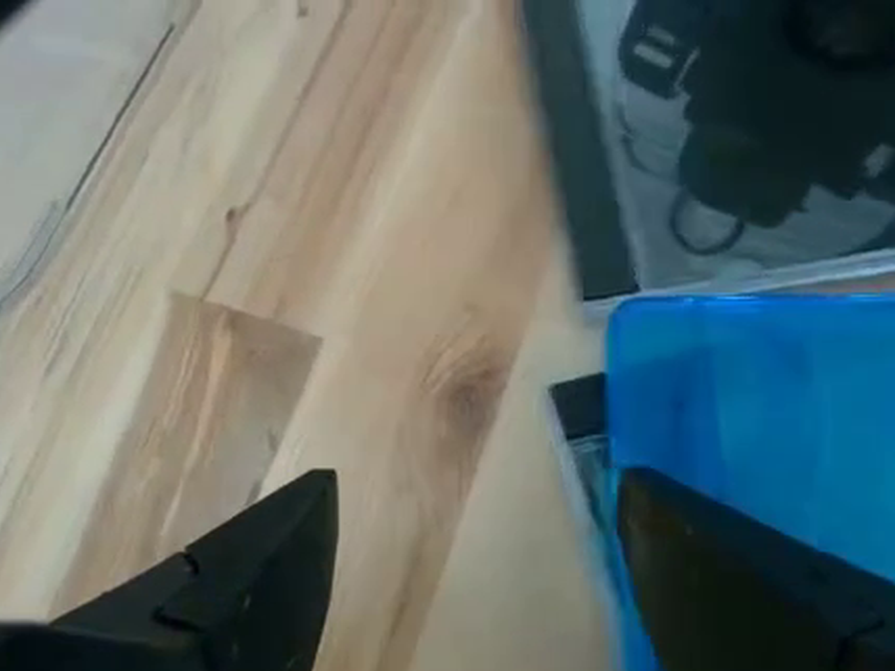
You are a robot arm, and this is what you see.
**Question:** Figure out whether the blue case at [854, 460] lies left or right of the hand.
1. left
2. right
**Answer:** 2

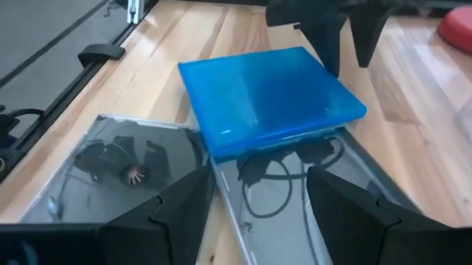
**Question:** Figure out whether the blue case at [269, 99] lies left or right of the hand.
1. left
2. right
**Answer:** 2

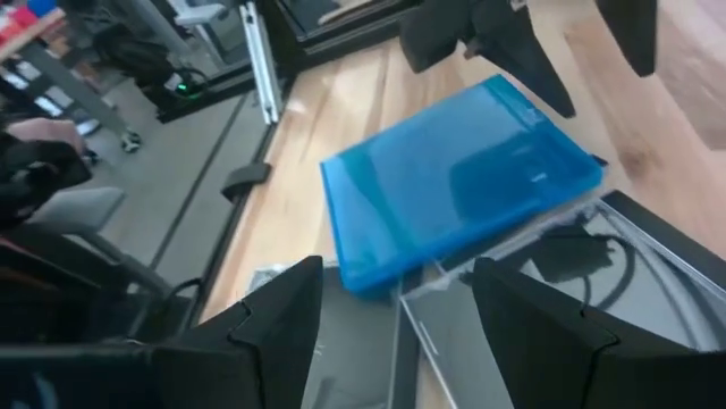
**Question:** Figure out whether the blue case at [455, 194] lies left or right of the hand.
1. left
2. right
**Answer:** 2

